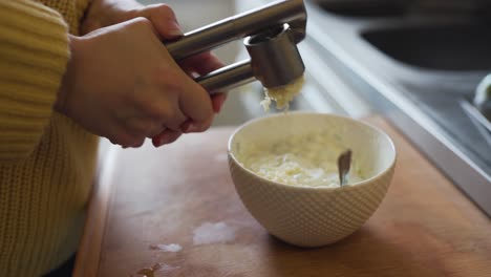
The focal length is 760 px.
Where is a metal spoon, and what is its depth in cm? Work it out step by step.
Pixel: (344, 166)
Opposite edges: (341, 186), (347, 149)
Apparent size = sqrt((347 - 341)^2 + (186 - 149)^2) = 37 px
Actual size ≈ 3.3 cm
Depth = focal length * actual size / apparent size = 760 * 3.3 / 37 = 67.8 cm
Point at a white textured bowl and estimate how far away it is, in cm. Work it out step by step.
Pixel: (311, 200)
Opposite edges: (235, 184), (392, 173)
Apparent size = sqrt((392 - 235)^2 + (184 - 173)^2) = 157 px
Actual size ≈ 14.1 cm
Depth = focal length * actual size / apparent size = 760 * 14.1 / 157 = 68.3 cm
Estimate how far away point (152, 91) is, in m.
0.628
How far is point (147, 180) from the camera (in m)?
0.827
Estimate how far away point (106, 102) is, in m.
0.623
